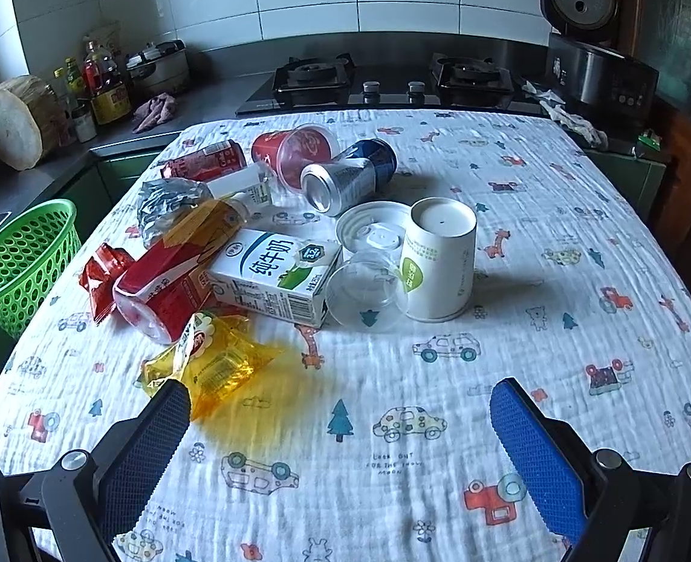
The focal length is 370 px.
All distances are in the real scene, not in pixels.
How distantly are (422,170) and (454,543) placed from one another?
44.4 cm

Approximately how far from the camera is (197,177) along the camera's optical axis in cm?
44.2

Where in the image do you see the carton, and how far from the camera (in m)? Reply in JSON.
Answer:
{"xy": [277, 278], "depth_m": 0.294}

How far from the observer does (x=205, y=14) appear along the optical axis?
0.97 m

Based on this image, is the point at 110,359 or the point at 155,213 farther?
the point at 155,213

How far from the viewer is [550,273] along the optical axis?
335 millimetres

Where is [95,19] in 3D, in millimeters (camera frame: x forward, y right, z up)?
(903, -940, 992)

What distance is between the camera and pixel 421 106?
741 millimetres

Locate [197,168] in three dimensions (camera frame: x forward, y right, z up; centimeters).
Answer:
(43.8, -19.1, 14.5)

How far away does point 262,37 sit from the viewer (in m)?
1.04

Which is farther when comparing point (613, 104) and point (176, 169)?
point (613, 104)

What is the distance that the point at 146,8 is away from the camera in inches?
36.91

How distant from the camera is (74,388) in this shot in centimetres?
27.1

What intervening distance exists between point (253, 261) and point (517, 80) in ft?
3.13

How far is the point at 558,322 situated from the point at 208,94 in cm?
111.2

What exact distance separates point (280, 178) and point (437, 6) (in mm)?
973

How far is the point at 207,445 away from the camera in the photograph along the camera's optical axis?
0.24m

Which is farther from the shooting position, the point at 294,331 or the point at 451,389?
the point at 294,331
